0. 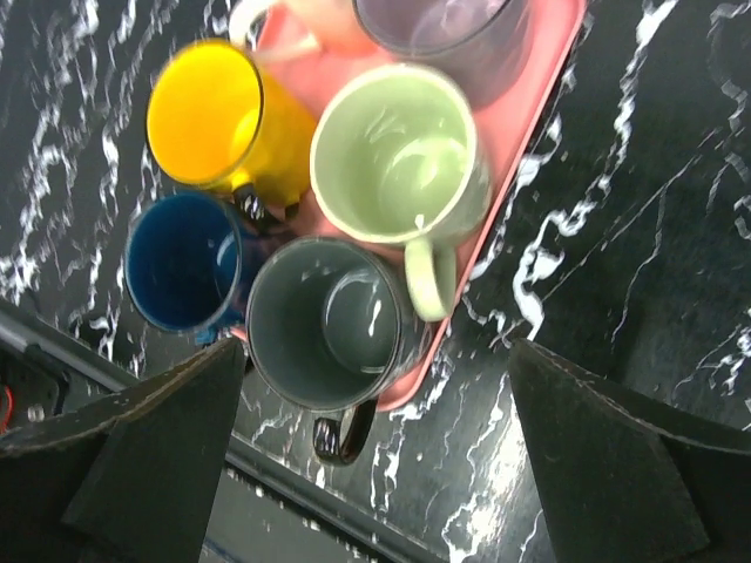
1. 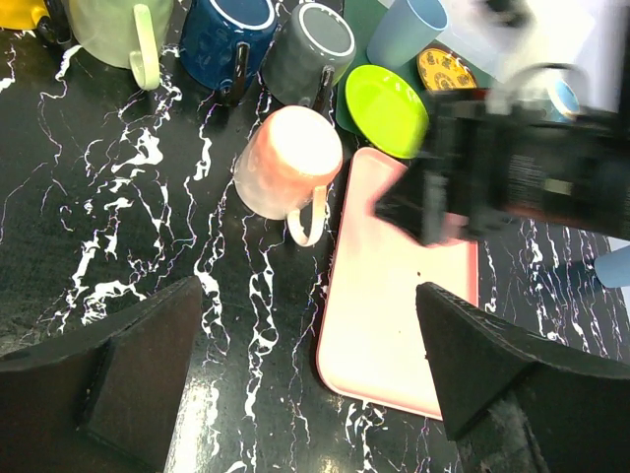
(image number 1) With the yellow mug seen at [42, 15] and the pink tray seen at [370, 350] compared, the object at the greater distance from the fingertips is the yellow mug.
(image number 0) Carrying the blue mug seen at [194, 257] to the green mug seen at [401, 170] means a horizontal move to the right in the frame.
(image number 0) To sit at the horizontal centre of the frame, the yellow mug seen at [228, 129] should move right.
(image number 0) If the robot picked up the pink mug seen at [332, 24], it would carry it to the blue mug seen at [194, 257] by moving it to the left in the frame.
